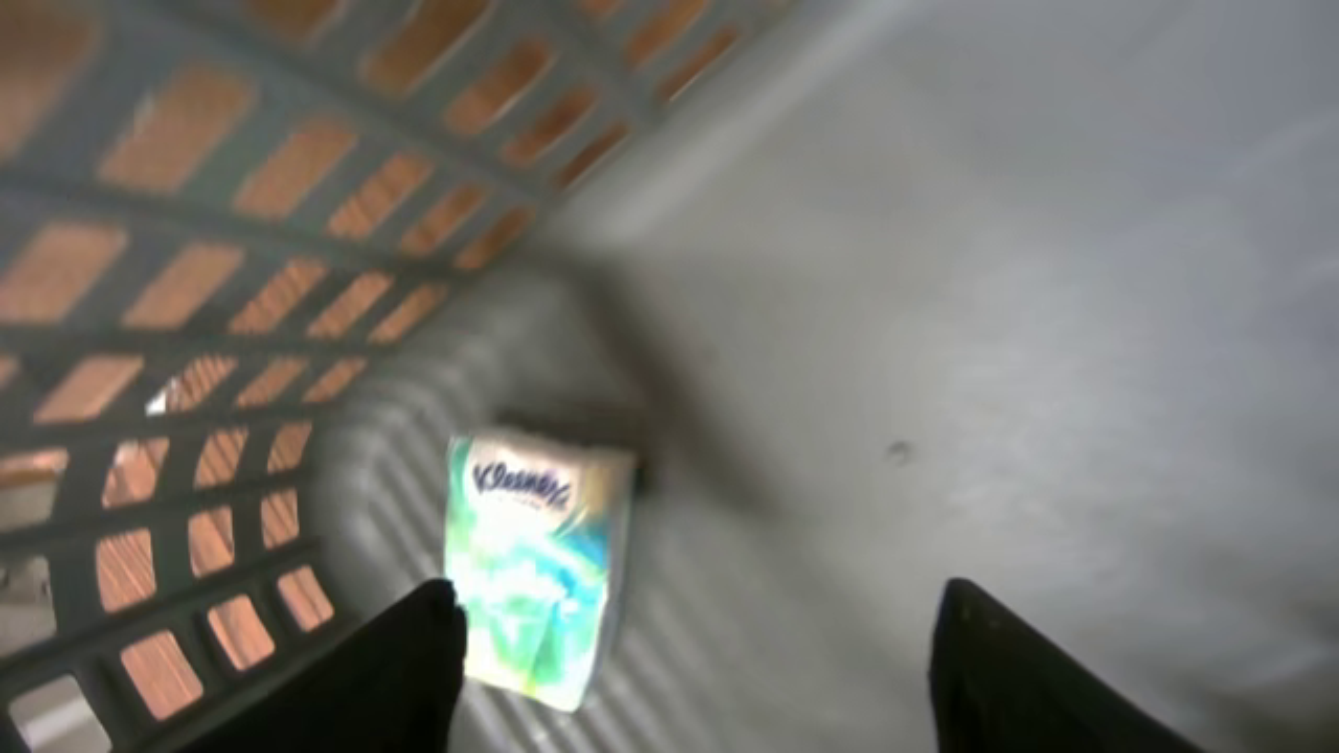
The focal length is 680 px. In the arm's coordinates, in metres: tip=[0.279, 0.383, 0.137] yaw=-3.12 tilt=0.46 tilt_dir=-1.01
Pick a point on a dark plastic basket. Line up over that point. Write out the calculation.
Dark plastic basket: pixel (252, 189)
Going straight down, the gripper lands at: (760, 466)
Offset right in the image: about -0.085 m
Offset up in the image: about 0.066 m
Image right, in the arm's axes = (cos(yaw), sin(yaw)) = (cos(-3.12), sin(-3.12)) = (-1.000, -0.022)
Image up, in the arm's axes = (-sin(yaw), cos(yaw)) = (0.022, -1.000)
Move = offset right * image right + offset up * image up = -0.085 * (-1.000, -0.022) + 0.066 * (0.022, -1.000) = (0.086, -0.064) m
New position = tip + move = (0.279, 0.383) + (0.086, -0.064) = (0.365, 0.319) m
Length of the move = sqrt(0.086^2 + (-0.064)^2) = 0.107 m
Lined up already (within 0.02 m)? 0.107 >= 0.02, so no
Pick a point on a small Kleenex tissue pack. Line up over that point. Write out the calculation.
Small Kleenex tissue pack: pixel (536, 565)
Going straight down, the gripper lands at: (760, 466)
Offset right in the image: about -0.060 m
Offset up in the image: about -0.026 m
Image right, in the arm's axes = (cos(yaw), sin(yaw)) = (cos(-3.12), sin(-3.12)) = (-1.000, -0.022)
Image up, in the arm's axes = (-sin(yaw), cos(yaw)) = (0.022, -1.000)
Move = offset right * image right + offset up * image up = -0.060 * (-1.000, -0.022) + (-0.026) * (0.022, -1.000) = (0.059, 0.027) m
New position = tip + move = (0.279, 0.383) + (0.059, 0.027) = (0.338, 0.410) m
Length of the move = sqrt(0.059^2 + 0.027^2) = 0.065 m
Lined up already (within 0.02 m)? 0.065 >= 0.02, so no
